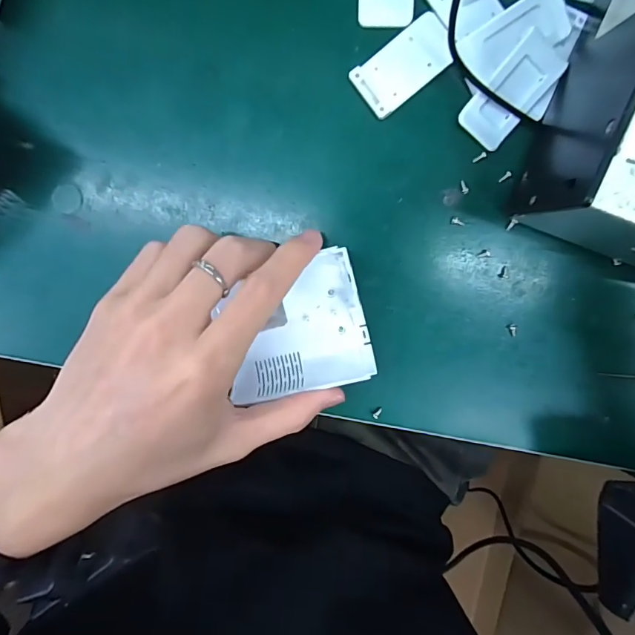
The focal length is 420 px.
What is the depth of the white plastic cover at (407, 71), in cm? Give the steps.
Endpoints: (363, 98), (447, 32)
True size ≈ 5.6 cm
Size in pixels = √((447 - 363)² + (98 - 32)²) = 107 px
Distance from the camera = focal length × true size / size in pixels = 420 × 5.6 / 107 = 22.0 cm
